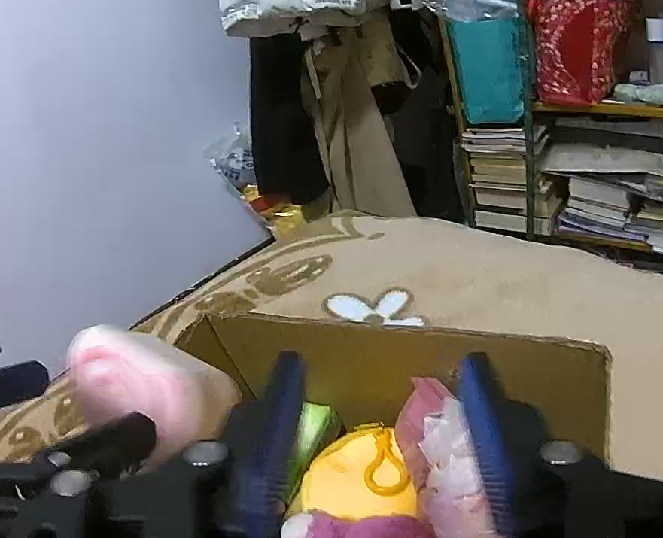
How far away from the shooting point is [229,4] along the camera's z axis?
79.9 centimetres

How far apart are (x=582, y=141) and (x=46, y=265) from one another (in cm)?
137.7

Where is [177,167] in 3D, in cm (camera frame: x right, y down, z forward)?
(-43.7, -27.8, 123.4)

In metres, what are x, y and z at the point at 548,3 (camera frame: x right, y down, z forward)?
(0.433, -0.544, 0.760)

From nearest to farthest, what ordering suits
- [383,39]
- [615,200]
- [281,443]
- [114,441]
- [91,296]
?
[281,443] < [114,441] < [615,200] < [383,39] < [91,296]

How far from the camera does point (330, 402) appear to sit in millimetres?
300

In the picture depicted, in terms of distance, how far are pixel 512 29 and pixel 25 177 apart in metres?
1.197

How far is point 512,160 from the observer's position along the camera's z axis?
0.986m

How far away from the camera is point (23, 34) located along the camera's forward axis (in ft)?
2.858

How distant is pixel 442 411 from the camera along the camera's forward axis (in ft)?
0.710

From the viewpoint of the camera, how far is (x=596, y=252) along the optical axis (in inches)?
39.36

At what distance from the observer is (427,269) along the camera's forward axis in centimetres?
48.9

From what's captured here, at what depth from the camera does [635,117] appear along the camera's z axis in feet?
2.658

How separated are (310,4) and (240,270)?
0.527 m

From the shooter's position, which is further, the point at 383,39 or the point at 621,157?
the point at 383,39

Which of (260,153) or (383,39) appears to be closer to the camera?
(383,39)

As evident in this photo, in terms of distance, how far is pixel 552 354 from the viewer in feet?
0.648

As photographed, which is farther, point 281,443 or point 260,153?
point 260,153

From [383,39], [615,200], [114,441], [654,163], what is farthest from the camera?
[383,39]

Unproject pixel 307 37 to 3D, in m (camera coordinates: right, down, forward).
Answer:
(-0.066, -0.535, 0.988)

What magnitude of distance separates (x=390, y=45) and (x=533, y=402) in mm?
1061

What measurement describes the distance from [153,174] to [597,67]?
113.3 cm

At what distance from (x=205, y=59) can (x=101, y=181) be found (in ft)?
1.457
